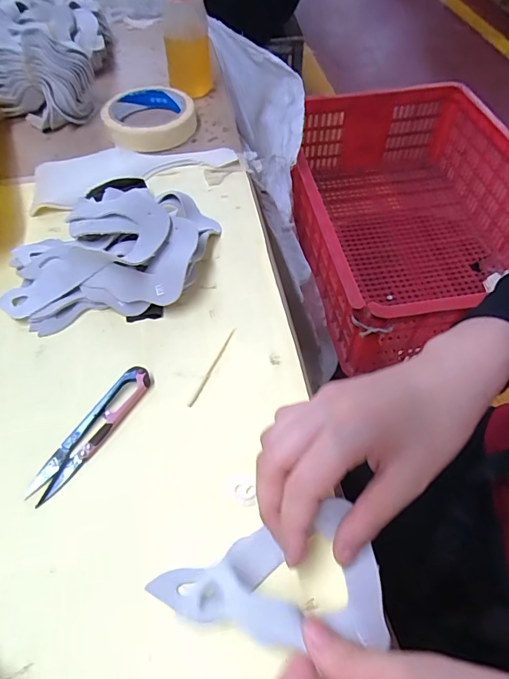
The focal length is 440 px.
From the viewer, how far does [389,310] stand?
596mm

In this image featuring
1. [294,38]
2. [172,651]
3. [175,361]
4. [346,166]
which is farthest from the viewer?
[294,38]

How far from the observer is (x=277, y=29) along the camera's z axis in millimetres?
1214

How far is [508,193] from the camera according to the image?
2.793ft

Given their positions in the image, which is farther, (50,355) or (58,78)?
(58,78)

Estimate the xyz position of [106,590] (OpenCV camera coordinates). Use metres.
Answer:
(-0.078, 0.133, 0.235)

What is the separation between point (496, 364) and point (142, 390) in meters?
0.219

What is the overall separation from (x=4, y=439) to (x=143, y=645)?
5.88 inches

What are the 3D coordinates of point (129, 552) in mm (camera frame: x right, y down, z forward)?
(-69, 118, 246)

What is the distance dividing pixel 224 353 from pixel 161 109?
34.7 centimetres

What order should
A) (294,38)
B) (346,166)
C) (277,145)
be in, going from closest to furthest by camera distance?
(277,145) < (346,166) < (294,38)

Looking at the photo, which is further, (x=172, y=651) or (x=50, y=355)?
(x=50, y=355)

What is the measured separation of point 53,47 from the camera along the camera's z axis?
445 mm

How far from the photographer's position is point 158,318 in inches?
13.35

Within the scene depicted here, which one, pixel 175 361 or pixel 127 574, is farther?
pixel 175 361

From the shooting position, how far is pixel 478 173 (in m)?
0.941

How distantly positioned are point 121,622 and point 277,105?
78.3cm

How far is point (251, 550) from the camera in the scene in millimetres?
246

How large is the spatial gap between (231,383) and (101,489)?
0.103 meters

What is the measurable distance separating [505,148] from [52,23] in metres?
0.776

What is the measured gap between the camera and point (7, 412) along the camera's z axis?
292 mm

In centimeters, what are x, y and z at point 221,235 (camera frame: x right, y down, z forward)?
(-2.9, -9.1, 38.5)

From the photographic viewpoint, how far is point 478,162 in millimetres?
927
